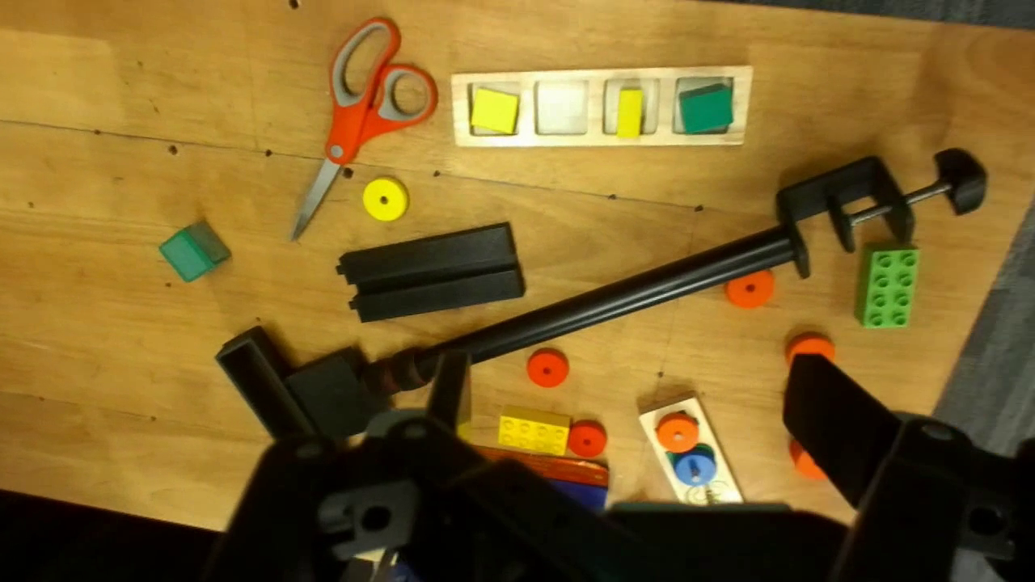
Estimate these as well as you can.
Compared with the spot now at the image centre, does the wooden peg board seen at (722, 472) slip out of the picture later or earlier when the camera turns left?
earlier
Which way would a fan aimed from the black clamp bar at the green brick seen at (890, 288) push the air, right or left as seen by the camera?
right
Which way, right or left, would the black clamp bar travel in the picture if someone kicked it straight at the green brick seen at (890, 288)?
right
